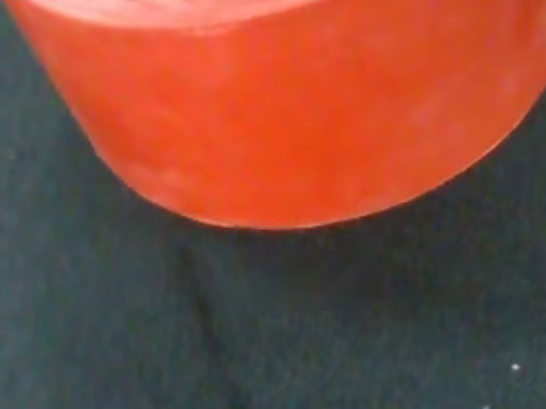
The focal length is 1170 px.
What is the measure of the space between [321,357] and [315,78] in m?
0.043

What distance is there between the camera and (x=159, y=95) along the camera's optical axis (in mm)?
169

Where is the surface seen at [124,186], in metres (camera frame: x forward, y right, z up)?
(0.207, -0.026, 0.003)

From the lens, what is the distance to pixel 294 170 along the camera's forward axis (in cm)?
17.9

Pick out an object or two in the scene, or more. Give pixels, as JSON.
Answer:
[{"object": "red ribbed ring stand", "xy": [288, 81]}]

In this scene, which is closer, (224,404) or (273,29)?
(273,29)

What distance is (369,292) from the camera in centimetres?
18.1

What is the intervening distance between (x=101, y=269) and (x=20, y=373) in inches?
0.84

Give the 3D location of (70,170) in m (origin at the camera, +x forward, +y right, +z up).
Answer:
(0.212, -0.037, 0.006)

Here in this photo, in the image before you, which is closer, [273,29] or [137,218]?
[273,29]

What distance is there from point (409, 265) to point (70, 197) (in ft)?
0.208

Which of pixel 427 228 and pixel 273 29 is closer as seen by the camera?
pixel 273 29

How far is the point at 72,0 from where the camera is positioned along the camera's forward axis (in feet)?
0.560

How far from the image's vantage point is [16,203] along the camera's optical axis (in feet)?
0.691

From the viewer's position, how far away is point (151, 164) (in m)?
0.189

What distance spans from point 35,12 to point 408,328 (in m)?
0.071

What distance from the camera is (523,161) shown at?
18.7 cm

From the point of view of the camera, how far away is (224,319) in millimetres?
185
